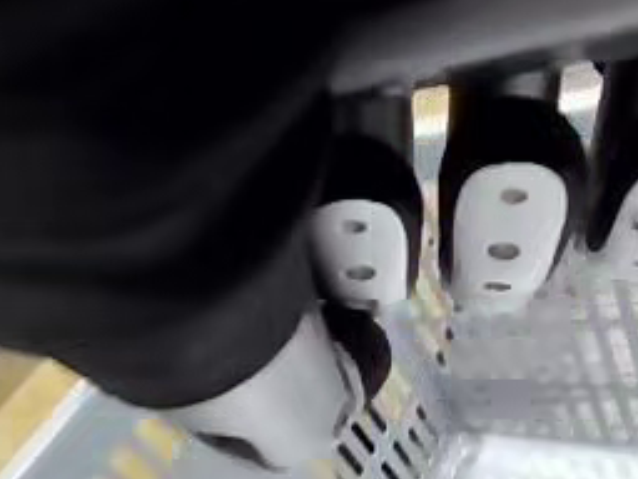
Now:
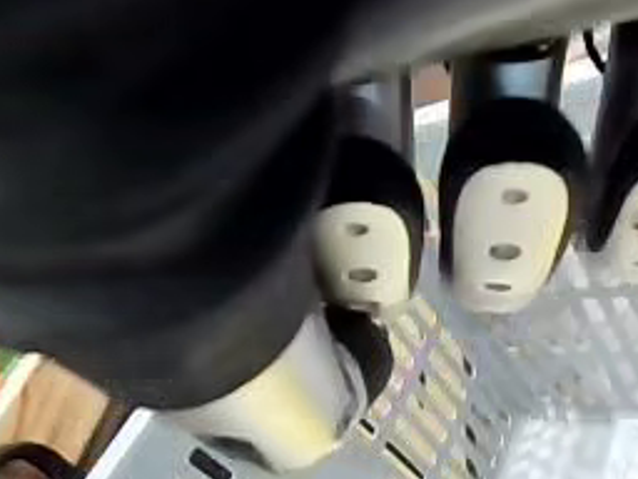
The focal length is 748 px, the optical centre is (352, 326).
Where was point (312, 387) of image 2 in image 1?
on the gripper
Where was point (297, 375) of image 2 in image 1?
on the gripper
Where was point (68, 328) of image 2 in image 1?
on the gripper
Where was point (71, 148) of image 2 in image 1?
on the gripper
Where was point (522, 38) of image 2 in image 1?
on the gripper
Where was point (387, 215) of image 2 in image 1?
on the gripper
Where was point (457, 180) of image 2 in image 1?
on the gripper
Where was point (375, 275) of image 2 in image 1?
on the gripper
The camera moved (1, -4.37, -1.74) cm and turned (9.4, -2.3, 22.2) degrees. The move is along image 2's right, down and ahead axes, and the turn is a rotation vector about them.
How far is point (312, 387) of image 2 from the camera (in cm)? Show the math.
Match in image 1: it moves with the camera, so can't triangulate
Estimated depth ≈ 10.1 cm
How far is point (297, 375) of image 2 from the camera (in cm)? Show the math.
Match in image 1: it moves with the camera, so can't triangulate
Estimated depth ≈ 9.6 cm
